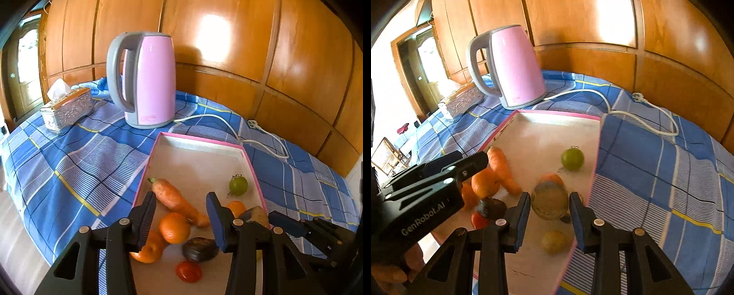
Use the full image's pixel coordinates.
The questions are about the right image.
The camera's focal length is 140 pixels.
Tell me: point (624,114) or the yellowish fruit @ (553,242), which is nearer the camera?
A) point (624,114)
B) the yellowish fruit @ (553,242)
B

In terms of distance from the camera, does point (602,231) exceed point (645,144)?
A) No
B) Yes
A

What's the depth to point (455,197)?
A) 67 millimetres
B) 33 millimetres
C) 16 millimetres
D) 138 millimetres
A

